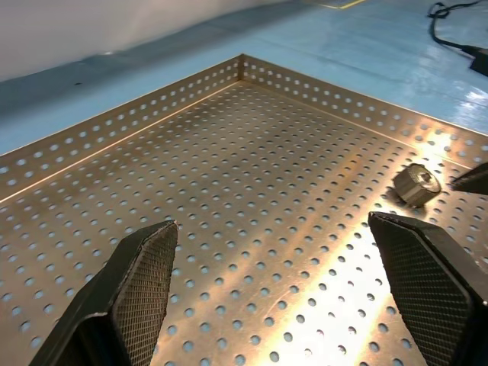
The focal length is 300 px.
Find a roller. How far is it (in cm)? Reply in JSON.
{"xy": [416, 184], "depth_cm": 27.1}
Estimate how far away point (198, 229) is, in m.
0.259
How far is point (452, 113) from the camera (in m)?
0.437
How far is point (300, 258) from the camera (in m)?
0.243
